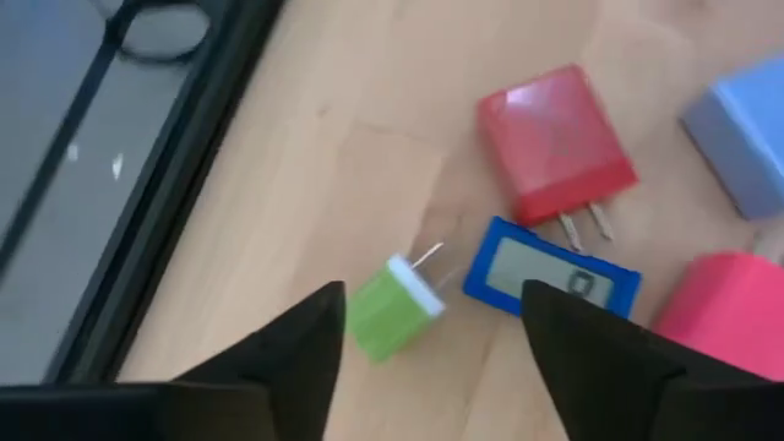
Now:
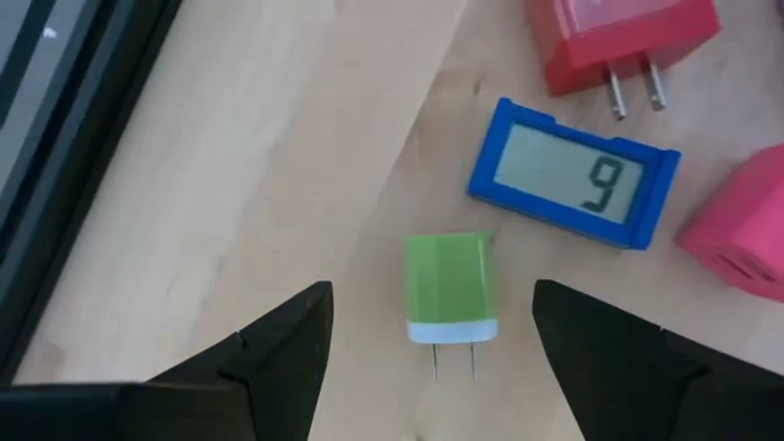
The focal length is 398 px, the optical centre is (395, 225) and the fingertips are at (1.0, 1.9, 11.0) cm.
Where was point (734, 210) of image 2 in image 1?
[688, 311]
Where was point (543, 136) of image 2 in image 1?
[528, 249]
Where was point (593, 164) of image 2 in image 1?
[570, 276]
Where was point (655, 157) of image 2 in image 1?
[621, 275]
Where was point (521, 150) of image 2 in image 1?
[509, 260]
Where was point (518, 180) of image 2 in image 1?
[507, 286]
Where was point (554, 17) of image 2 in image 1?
[509, 176]
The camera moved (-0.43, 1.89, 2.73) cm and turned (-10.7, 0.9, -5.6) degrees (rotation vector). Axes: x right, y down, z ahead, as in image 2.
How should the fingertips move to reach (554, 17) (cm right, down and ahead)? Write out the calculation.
Match in image 1: (509, 176)
Lens distortion: small
Corrected for the turn = (509, 176) rotated by (10.7, -0.9, 5.6) degrees = (515, 110)
Parallax in y = 110 - 17 = 93 px
Pixels from centre = 110 - 225 = -115 px
Depth = (focal length × move down - pixels from centre × move ahead) / parallax = (398 × 1.89 - (-115) × 2.73) / 93 = (752.22 - (-313.95)) / 93 = 1066.17 / 93 = 11.5 cm
Right of the camera = (x - centre x) × depth / focal length = (554 - 395) × 11.5 / 398 = 4.6 cm
Down from the camera = (y - centre y) × depth / focal length = (17 - 225) × 11.5 / 398 = -6.0 cm
From the fingertips = (right, down, depth) - fingertips = (4.6, -6.0, 11.5) - (1.0, 1.9, 11.0) = (3.6, -7.9, 0.5) cm
Between the fingers? no
